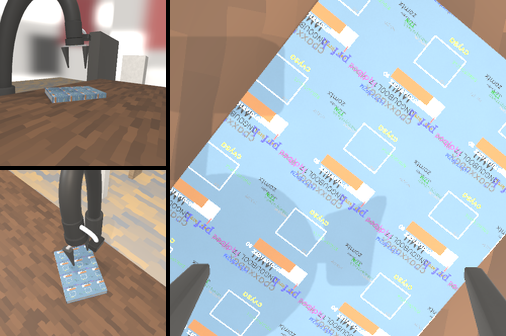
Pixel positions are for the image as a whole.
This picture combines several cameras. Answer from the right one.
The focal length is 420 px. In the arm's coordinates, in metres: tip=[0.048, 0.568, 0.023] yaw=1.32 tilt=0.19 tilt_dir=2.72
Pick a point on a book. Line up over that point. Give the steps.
Book: at (351, 181)
Spot straight below the gripper: (345, 187)
Gap right in the picture ≈ 0.004 m
Gap up in the picture ≈ 0.003 m
Picture right, in the arm's axes = (cos(yaw), sin(yaw)) = (cos(1.32), sin(1.32)) = (0.248, 0.969)
Picture up, in the arm's axes = (-sin(yaw), cos(yaw)) = (-0.969, 0.248)
Move = gap right × picture right + gap up × picture up = 0.004 × (0.248, 0.969) + 0.003 × (-0.969, 0.248) = (-0.002, 0.005) m
Target = tip + move = (0.048, 0.568) + (-0.002, 0.005) = (0.046, 0.573) m
Distance to move = √((-0.002)² + 0.005²) = 0.005 m
Lined up before the move (within 0.02 m)? 0.005 < 0.02, so yes
